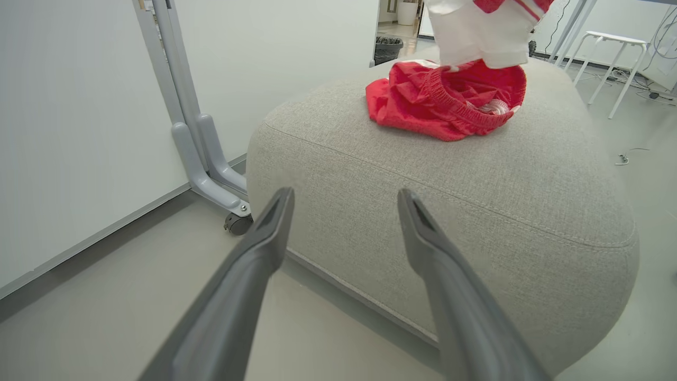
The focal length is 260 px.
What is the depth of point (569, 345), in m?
0.261
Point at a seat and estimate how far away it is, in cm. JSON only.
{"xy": [476, 201], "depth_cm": 27.6}
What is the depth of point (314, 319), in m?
0.485
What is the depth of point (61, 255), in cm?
47.0
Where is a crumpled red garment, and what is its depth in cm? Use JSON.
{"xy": [439, 100], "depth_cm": 30.5}
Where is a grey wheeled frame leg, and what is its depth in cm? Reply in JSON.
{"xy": [188, 155], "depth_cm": 62.8}
